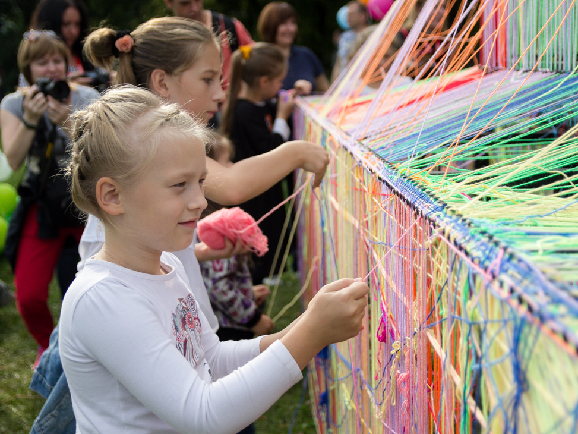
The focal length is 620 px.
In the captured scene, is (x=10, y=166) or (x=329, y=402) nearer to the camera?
(x=329, y=402)

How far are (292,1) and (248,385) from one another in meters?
12.8

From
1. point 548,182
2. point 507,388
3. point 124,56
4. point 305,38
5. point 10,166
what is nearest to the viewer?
point 507,388

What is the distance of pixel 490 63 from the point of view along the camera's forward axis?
6.72 ft

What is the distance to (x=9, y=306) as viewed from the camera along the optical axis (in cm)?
429

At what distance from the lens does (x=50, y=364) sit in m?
1.58

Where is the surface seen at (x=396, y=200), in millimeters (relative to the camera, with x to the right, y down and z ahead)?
(189, -30, 1087)

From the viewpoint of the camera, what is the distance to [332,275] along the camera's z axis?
2017 millimetres

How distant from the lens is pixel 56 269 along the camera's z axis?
3011 millimetres

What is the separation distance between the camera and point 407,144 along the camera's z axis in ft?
4.60

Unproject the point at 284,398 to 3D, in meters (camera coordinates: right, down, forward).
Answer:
(-0.02, 0.87, 2.99)

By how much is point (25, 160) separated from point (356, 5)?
451 cm

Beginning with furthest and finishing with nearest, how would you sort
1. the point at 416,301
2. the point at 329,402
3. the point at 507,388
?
the point at 329,402
the point at 416,301
the point at 507,388

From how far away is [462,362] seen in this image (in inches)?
31.1

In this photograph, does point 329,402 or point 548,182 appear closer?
point 548,182

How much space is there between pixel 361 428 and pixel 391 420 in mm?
379

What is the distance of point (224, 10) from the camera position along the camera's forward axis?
13.7 m

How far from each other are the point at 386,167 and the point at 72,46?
2.80 metres

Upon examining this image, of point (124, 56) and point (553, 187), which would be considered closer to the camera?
point (553, 187)

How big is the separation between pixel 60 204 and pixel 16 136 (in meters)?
0.36

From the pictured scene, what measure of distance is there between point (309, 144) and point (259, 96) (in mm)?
1944

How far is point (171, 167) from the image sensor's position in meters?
1.13

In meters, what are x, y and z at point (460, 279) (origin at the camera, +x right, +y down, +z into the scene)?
(0.21, 0.08, 0.77)
